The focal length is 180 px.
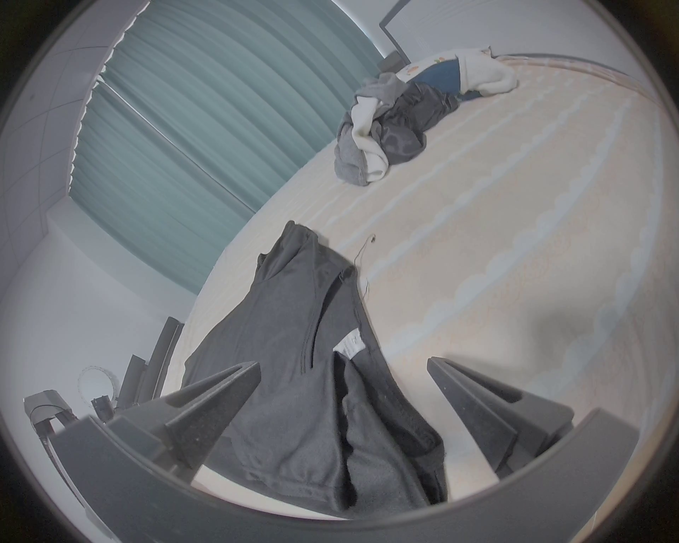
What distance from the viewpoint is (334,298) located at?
0.192 meters

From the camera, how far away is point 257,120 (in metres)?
1.080

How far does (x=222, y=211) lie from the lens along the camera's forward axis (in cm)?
152.4

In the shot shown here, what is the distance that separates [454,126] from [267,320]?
0.449m

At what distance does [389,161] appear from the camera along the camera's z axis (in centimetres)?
28.1

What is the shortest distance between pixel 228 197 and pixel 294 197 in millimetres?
1234

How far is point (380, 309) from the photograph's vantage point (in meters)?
0.153

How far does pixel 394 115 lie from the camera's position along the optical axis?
252 mm

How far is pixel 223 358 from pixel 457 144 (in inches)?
20.78

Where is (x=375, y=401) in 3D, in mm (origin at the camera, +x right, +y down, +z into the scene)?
(25, 88, 107)

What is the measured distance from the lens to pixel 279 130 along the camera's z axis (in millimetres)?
1168

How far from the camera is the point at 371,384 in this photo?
4.60 inches

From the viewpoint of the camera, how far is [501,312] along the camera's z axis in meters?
0.089

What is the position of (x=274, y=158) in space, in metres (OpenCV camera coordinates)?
(-0.527, -0.925, 1.308)

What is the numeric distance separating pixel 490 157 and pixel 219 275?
1.054 m

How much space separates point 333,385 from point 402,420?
0.056 metres

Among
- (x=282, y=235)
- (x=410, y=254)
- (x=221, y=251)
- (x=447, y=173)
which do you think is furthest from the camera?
(x=221, y=251)

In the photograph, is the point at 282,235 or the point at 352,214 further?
the point at 282,235

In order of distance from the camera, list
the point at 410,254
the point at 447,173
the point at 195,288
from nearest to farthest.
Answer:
the point at 410,254 < the point at 447,173 < the point at 195,288

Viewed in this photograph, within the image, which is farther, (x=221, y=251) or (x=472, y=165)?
(x=221, y=251)

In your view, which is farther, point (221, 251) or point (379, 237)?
point (221, 251)

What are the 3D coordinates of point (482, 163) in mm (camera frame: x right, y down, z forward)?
(164, -124, 157)

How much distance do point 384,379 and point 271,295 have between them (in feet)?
0.754
